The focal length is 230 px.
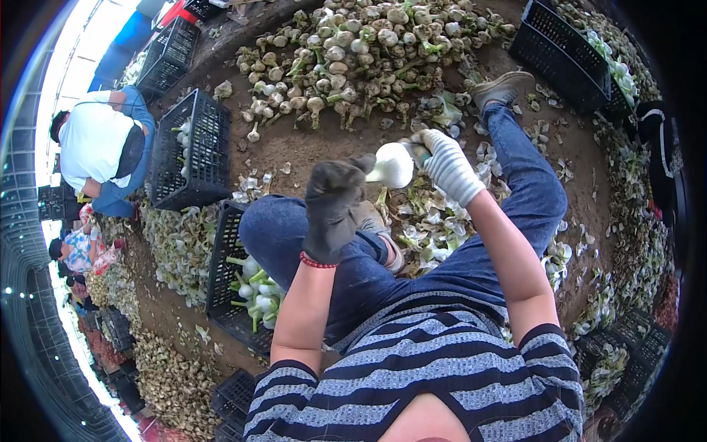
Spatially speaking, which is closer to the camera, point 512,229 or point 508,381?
point 508,381

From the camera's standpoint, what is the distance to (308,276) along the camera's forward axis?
1.091ft

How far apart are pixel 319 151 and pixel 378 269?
0.508 m

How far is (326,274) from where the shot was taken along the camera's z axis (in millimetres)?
347

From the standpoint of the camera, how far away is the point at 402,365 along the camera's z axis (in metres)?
0.220

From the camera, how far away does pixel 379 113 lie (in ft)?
2.344

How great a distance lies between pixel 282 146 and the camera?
0.826m

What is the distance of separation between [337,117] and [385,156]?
0.568m

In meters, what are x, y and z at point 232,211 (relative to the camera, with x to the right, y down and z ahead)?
(-0.350, -0.048, 0.643)

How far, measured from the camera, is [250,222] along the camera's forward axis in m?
0.386

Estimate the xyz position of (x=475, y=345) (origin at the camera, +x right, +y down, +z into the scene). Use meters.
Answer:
(0.154, 0.140, 0.206)

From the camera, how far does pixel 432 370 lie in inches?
7.73

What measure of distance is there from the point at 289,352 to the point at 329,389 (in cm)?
13.5

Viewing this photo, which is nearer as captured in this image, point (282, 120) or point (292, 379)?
point (292, 379)

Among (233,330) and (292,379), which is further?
(233,330)

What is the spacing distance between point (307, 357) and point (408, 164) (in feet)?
1.123

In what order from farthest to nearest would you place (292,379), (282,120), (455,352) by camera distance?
(282,120), (292,379), (455,352)

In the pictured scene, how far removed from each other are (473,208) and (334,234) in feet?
0.673

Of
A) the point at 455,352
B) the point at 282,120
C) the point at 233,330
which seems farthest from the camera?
the point at 282,120

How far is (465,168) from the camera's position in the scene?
29.6 cm

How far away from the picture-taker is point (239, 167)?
87.1cm

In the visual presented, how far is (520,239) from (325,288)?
1.034 feet

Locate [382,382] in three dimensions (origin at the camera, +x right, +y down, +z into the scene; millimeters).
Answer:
(43, 172, 205)
